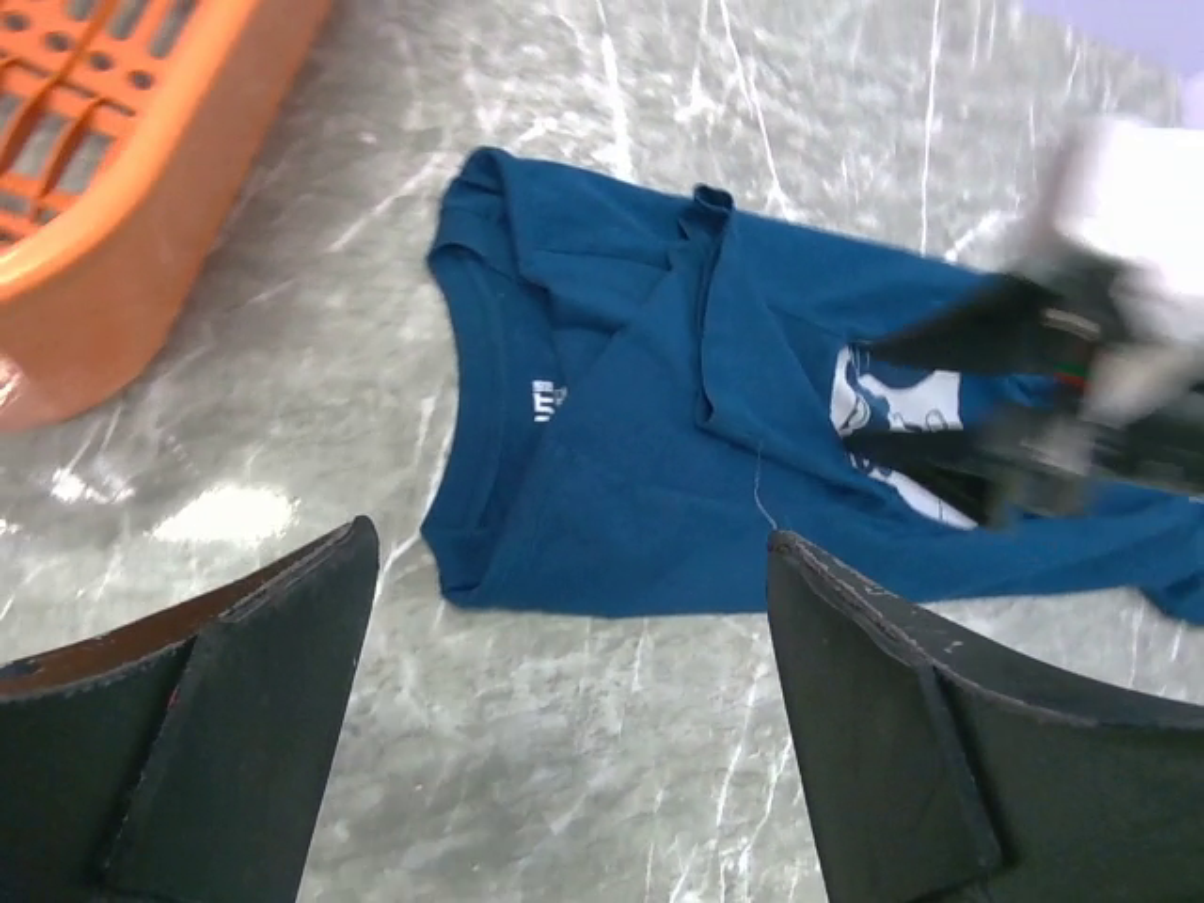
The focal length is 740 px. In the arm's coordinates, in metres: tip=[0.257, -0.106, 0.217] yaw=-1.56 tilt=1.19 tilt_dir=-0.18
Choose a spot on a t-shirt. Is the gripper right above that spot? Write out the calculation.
T-shirt: pixel (666, 377)
Going straight down, the gripper lands at: (395, 602)
Error right in the image ≈ 0.130 m
Error up in the image ≈ 0.123 m
Image right, in the arm's axes = (cos(yaw), sin(yaw)) = (cos(-1.56), sin(-1.56)) = (0.011, -1.000)
Image up, in the arm's axes = (-sin(yaw), cos(yaw)) = (1.000, 0.011)
Move = error right × image right + error up × image up = 0.130 × (0.011, -1.000) + 0.123 × (1.000, 0.011) = (0.124, -0.129) m
Goal = tip + move = (0.257, -0.106) + (0.124, -0.129) = (0.381, -0.235) m
Distance to move = √(0.124² + (-0.129)²) = 0.179 m
Lined up (within 0.02 m)? 0.179 ≥ 0.02, so no
